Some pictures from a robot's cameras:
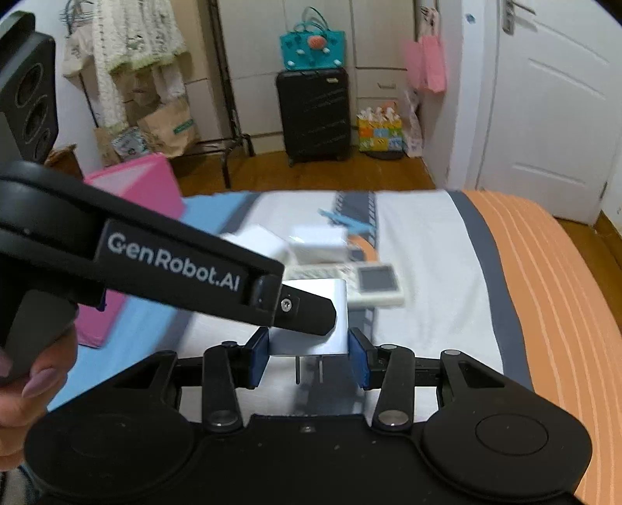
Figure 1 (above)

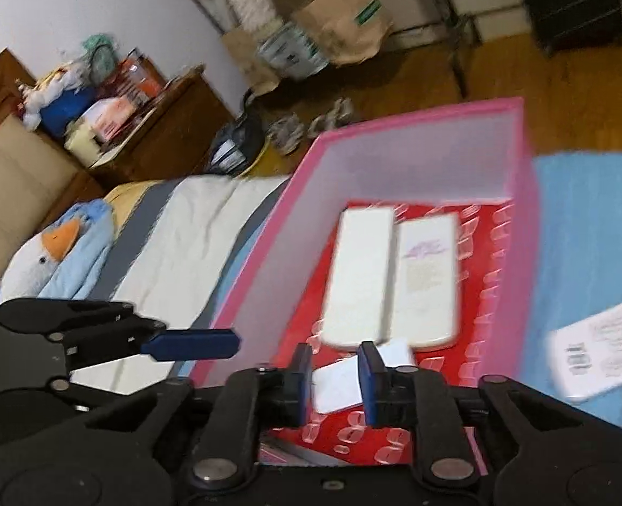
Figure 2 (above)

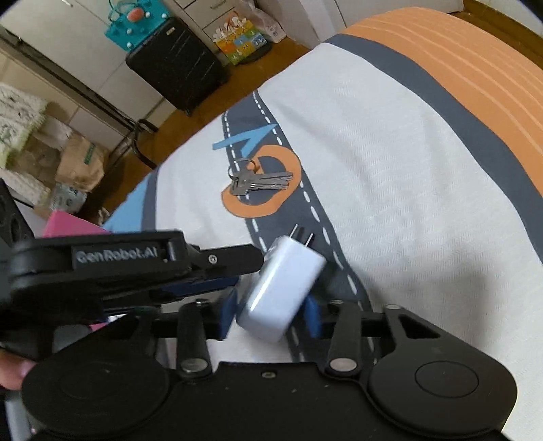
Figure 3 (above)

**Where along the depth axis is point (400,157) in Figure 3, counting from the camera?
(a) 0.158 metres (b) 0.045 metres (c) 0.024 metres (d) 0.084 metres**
(a) 0.158 metres

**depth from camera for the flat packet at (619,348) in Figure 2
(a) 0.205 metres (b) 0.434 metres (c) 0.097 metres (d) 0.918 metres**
(a) 0.205 metres

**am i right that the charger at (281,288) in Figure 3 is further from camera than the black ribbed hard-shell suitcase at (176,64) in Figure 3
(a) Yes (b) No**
(b) No

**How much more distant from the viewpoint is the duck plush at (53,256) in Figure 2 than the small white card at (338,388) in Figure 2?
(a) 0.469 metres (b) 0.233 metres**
(a) 0.469 metres

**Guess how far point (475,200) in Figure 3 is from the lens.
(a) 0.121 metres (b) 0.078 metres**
(a) 0.121 metres

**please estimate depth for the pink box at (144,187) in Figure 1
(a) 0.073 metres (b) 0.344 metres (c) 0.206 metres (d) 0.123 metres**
(b) 0.344 metres

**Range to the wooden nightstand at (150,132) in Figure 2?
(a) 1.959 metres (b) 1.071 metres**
(b) 1.071 metres

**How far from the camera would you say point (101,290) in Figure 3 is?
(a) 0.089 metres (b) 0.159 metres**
(a) 0.089 metres

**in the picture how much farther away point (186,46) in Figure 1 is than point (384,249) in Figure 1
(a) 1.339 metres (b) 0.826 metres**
(b) 0.826 metres

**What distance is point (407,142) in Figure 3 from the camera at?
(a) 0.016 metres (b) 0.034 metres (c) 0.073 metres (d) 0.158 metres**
(d) 0.158 metres

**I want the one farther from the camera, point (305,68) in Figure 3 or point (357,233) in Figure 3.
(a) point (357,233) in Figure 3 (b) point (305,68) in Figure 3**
(b) point (305,68) in Figure 3

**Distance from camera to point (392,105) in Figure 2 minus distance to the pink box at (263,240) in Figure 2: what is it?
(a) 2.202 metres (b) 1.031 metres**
(b) 1.031 metres

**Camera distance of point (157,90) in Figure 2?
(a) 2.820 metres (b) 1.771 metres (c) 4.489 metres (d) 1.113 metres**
(d) 1.113 metres

